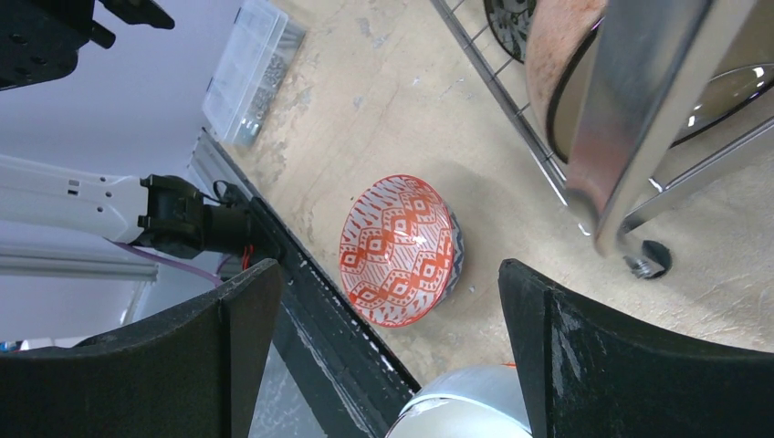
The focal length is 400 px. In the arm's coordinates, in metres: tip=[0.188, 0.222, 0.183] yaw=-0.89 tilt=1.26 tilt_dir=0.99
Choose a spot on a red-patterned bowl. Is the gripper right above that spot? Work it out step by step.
Red-patterned bowl: pixel (402, 250)
Spot straight below the gripper: (564, 290)
Offset right in the picture ≈ -0.135 m
Offset up in the picture ≈ 0.042 m
Picture right, in the arm's axes = (cos(yaw), sin(yaw)) = (cos(-0.89), sin(-0.89)) = (0.629, -0.777)
Picture up, in the arm's axes = (-sin(yaw), cos(yaw)) = (0.777, 0.629)
Move = offset right × picture right + offset up × picture up = -0.135 × (0.629, -0.777) + 0.042 × (0.777, 0.629) = (-0.052, 0.131) m
Goal = tip + move = (0.188, 0.222) + (-0.052, 0.131) = (0.136, 0.353) m
Distance to move = √((-0.052)² + 0.131²) = 0.141 m
Lined up (within 0.02 m)? 0.141 ≥ 0.02, so no
